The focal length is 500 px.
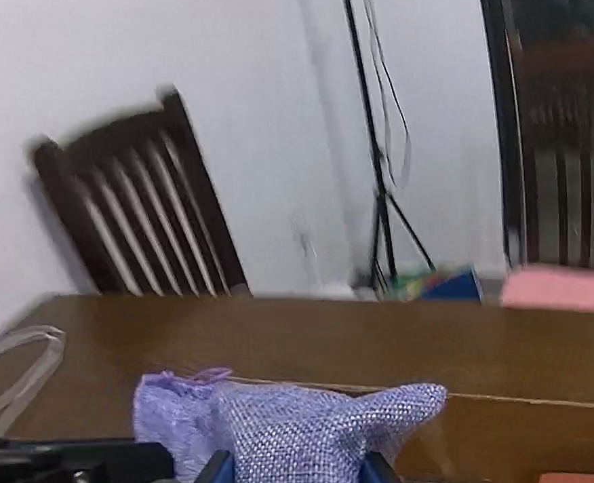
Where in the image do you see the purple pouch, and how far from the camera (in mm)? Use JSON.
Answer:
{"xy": [298, 467], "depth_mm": 115}

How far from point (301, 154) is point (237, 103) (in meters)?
0.373

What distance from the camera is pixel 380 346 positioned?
1.358ft

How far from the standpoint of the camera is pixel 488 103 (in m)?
1.558

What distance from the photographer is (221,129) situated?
3.985ft

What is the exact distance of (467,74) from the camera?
1542 millimetres

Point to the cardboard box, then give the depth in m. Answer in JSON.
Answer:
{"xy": [569, 439], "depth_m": 0.219}

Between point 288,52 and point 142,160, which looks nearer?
point 142,160

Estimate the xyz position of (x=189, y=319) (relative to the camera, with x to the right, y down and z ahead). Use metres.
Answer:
(-0.117, 0.083, 0.534)

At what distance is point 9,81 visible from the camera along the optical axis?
0.672m

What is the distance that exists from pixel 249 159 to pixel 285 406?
4.049 ft

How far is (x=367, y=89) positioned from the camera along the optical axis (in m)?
1.495

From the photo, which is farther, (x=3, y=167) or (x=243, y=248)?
(x=243, y=248)

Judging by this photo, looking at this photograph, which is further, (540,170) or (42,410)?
(540,170)

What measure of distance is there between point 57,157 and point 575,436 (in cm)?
70.8

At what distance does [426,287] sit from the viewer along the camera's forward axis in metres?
1.498

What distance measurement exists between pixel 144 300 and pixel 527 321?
44.1 cm

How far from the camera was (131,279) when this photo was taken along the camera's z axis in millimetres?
818

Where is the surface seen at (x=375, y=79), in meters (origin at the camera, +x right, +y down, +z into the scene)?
(0.260, -0.554, 1.629)
